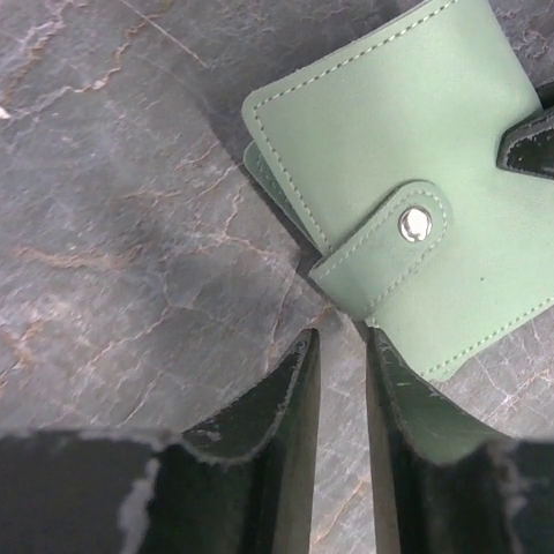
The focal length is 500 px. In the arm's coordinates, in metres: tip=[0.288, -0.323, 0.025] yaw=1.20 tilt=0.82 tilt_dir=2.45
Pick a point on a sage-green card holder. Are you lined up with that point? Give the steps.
Sage-green card holder: pixel (447, 237)
Spot straight below the gripper: (328, 331)
Gap right in the picture ≈ 0.030 m
Gap up in the picture ≈ 0.031 m
Picture right, in the arm's axes = (cos(yaw), sin(yaw)) = (cos(1.20), sin(1.20)) = (0.362, 0.932)
Picture up, in the arm's axes = (-sin(yaw), cos(yaw)) = (-0.932, 0.362)
Move = gap right × picture right + gap up × picture up = 0.030 × (0.362, 0.932) + 0.031 × (-0.932, 0.362) = (-0.018, 0.039) m
Target = tip + move = (0.288, -0.323) + (-0.018, 0.039) = (0.270, -0.284) m
Length of the move = √((-0.018)² + 0.039²) = 0.043 m
Lined up (within 0.02 m)? 0.043 ≥ 0.02, so no
